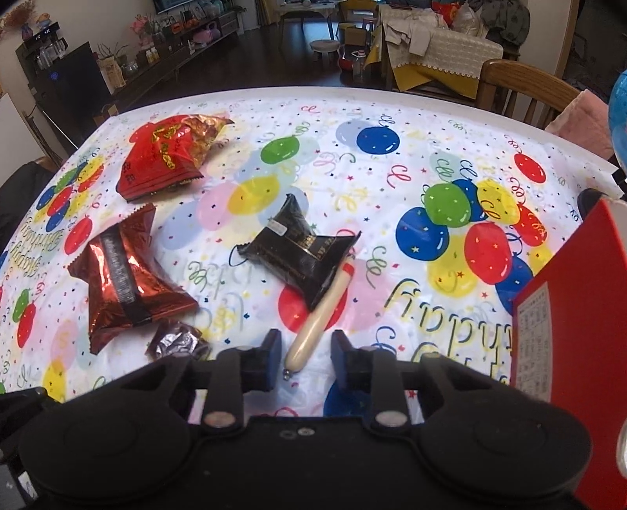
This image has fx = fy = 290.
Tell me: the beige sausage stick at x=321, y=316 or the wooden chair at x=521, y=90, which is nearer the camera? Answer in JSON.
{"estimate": "beige sausage stick"}
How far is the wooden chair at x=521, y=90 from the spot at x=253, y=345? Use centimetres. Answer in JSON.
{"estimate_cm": 71.1}
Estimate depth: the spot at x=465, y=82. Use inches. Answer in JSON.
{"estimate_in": 49.5}
